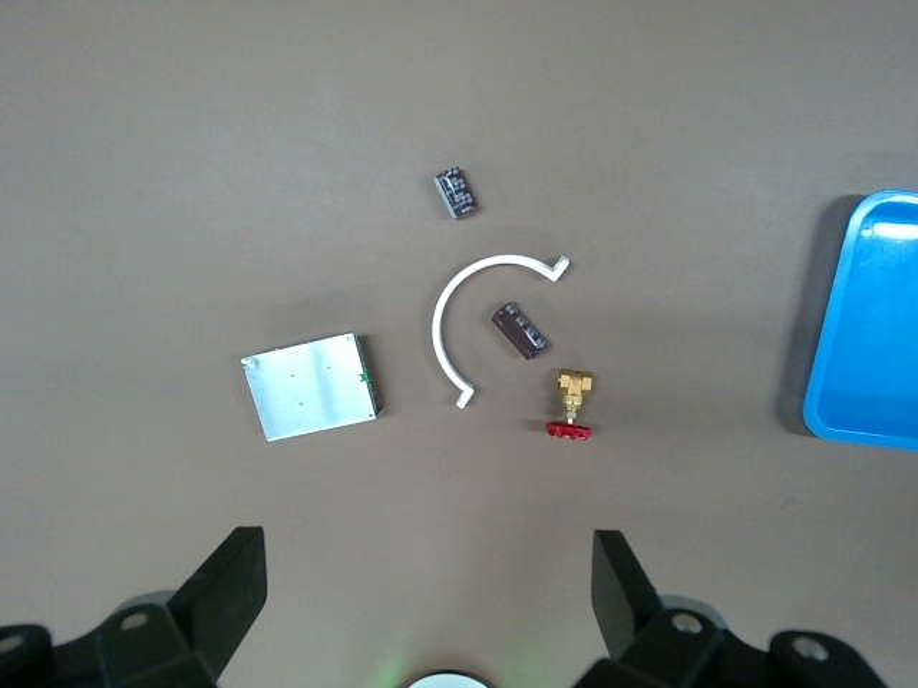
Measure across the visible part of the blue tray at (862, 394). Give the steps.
Real size: about 25.4 cm
Opposite edges: (860, 202), (860, 443)
Apparent size = 443 - 202 = 241 px
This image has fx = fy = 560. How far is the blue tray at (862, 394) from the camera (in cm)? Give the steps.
Depth = focal length * real size / apparent size = 560 * 25.4 / 241 = 59.0 cm
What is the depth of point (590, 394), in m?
0.632
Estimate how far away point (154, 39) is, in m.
0.581
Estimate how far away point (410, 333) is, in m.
0.629
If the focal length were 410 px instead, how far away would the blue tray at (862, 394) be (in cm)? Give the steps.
Depth = focal length * real size / apparent size = 410 * 25.4 / 241 = 43.2 cm
